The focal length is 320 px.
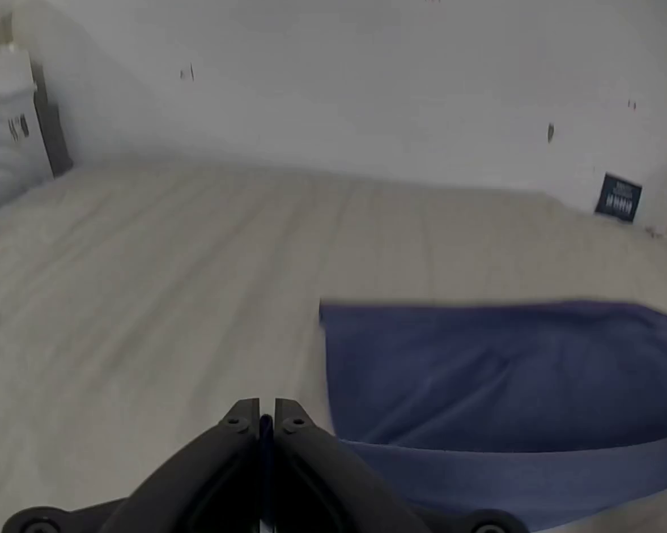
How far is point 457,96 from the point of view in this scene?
2.210 ft

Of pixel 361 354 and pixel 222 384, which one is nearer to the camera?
pixel 222 384

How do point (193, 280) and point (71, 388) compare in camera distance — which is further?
point (193, 280)

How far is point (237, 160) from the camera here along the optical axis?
847mm

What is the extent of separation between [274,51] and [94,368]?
2.533ft

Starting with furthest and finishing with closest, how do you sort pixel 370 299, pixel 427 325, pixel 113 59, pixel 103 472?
pixel 113 59 > pixel 370 299 > pixel 427 325 > pixel 103 472

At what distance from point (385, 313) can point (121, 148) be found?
3.360 ft

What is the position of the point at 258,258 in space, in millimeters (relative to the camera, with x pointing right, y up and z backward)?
(-101, 11, -425)

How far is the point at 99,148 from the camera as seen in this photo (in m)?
0.875

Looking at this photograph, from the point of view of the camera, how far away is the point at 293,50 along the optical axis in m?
0.663

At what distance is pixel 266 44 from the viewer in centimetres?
65.8

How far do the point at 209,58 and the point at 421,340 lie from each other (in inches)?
32.70

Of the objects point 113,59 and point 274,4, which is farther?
point 113,59

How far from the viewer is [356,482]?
0.065 meters

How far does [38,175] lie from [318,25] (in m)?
1.030

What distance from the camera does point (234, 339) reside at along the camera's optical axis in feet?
0.991

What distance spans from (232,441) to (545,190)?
94.5cm

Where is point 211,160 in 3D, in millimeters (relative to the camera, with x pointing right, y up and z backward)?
(-349, 314, -856)

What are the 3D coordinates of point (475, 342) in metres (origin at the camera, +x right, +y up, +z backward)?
(0.150, -0.077, -0.314)

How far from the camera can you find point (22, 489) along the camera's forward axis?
127 mm

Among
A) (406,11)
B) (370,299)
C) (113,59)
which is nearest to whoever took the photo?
(370,299)

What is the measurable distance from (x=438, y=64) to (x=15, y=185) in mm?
1294

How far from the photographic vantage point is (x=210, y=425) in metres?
0.223
